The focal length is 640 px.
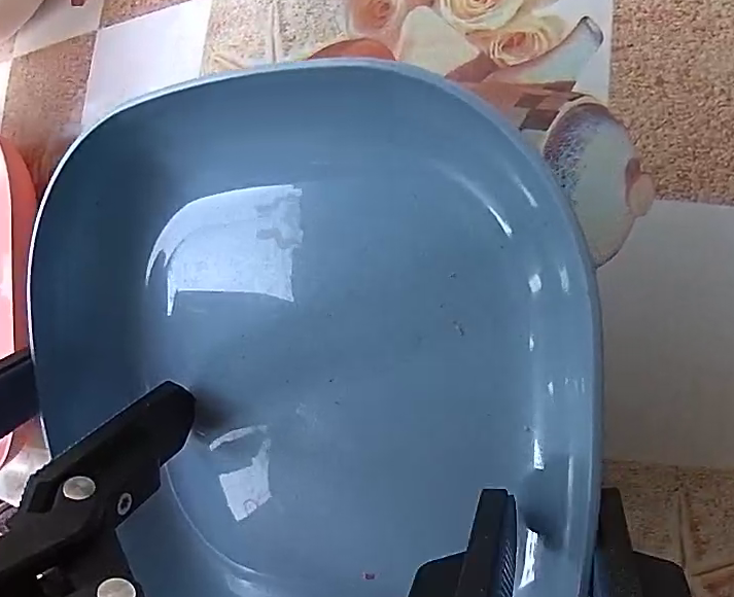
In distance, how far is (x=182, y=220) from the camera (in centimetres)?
16.1

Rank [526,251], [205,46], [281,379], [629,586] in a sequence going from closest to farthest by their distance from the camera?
[629,586], [526,251], [281,379], [205,46]

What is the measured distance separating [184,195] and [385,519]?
0.094 m

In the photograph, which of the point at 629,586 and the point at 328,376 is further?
the point at 328,376

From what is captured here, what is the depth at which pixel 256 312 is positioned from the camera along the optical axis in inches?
6.04

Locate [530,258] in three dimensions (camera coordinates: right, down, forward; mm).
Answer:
(32, -8, 122)

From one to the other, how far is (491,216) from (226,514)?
4.05 inches

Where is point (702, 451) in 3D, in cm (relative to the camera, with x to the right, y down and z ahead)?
(10.6, 4.9, 17.9)

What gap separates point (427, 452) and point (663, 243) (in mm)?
103

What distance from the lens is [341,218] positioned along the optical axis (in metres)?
0.140

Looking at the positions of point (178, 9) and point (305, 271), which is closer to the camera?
point (305, 271)

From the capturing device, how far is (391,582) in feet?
0.481

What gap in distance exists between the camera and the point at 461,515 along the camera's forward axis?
13.7 cm

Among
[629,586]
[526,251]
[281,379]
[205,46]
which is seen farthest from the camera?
[205,46]

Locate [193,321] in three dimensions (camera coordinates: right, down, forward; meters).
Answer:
(-0.046, 0.005, 0.162)

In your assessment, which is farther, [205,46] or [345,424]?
[205,46]

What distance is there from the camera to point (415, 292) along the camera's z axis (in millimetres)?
135

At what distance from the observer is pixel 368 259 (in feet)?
0.456

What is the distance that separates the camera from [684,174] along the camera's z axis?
6.98 inches

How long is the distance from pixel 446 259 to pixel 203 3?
18.6 centimetres

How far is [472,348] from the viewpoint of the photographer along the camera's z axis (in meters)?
0.131

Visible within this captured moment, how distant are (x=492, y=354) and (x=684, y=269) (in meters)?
0.089

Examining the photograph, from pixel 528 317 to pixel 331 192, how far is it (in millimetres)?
51
